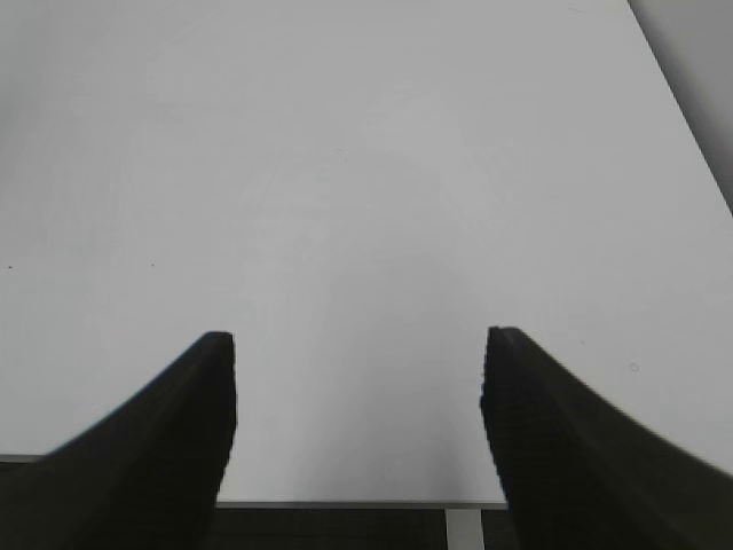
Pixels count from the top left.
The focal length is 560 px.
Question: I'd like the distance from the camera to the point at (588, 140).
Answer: 0.504 m

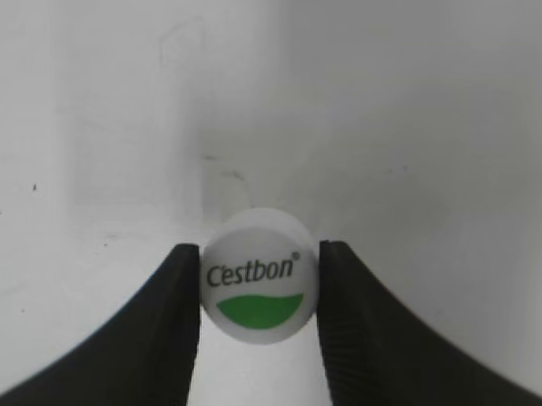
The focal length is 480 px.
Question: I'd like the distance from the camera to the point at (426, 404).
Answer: 0.061 m

